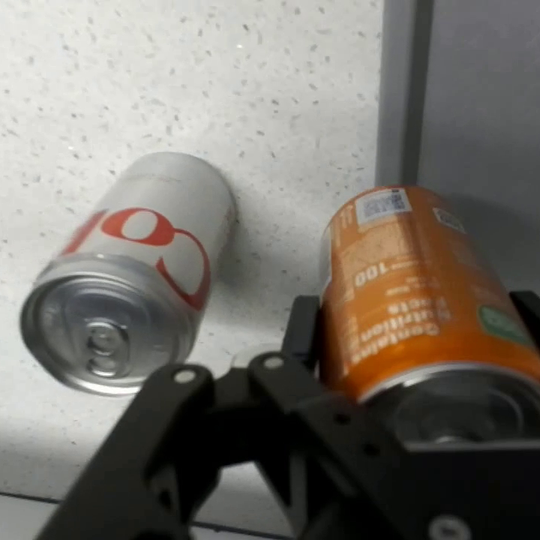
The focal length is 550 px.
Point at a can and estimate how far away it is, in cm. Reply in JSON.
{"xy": [116, 301], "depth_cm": 17.4}
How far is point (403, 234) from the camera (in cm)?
15.9
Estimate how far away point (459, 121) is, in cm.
23.9
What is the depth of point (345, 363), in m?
0.131
